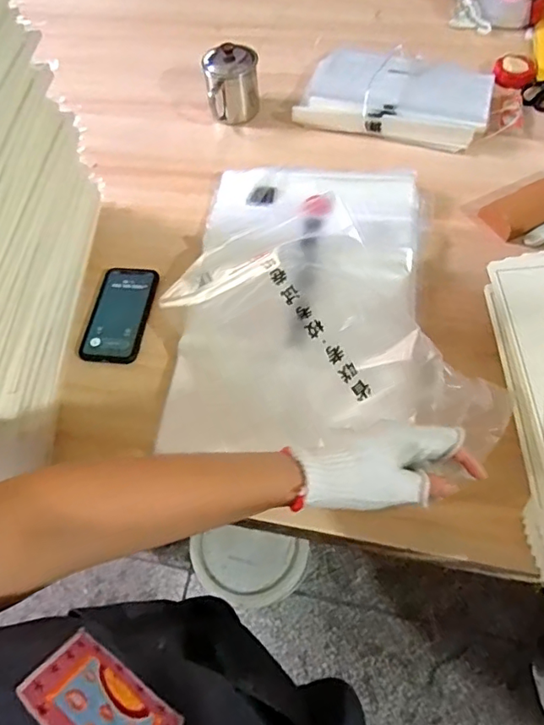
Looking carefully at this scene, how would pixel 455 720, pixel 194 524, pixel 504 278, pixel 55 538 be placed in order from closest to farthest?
1. pixel 55 538
2. pixel 194 524
3. pixel 504 278
4. pixel 455 720

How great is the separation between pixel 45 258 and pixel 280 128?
482 mm

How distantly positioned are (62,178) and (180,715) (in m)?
0.57

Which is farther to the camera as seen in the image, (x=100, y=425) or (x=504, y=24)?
(x=504, y=24)

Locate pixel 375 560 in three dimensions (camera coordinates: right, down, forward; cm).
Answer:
(26.0, 49.7, 132.6)

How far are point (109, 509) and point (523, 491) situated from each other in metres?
0.43

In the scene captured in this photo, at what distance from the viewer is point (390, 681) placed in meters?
1.19

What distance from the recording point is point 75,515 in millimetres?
368

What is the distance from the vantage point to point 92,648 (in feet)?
1.01

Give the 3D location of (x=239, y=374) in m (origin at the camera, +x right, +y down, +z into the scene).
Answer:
(-0.040, 0.015, 0.650)

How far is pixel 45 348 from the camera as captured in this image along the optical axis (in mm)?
614

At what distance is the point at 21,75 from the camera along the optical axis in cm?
53.8

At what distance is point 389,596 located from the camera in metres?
1.28

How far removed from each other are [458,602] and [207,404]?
95.7 centimetres

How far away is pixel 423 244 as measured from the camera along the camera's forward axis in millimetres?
729

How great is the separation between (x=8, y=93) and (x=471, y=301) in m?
0.58

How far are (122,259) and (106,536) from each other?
50.2 centimetres

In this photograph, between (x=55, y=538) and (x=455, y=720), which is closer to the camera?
(x=55, y=538)

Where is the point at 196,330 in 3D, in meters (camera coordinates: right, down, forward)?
(-0.095, -0.040, 0.663)

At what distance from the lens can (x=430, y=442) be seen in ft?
1.36

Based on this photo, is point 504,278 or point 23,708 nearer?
point 23,708

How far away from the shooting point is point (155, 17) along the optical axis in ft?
3.55

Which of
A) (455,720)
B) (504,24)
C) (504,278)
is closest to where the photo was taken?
(504,278)
